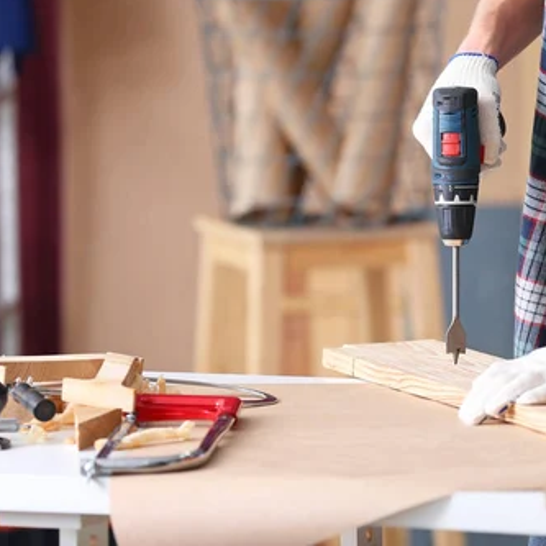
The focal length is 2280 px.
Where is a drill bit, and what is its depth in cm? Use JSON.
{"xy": [456, 325], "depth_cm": 259.7}
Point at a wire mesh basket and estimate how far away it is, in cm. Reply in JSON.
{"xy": [322, 102], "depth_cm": 406.4}
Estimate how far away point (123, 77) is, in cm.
512.8
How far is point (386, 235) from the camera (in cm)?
404.5
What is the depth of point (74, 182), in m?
5.17
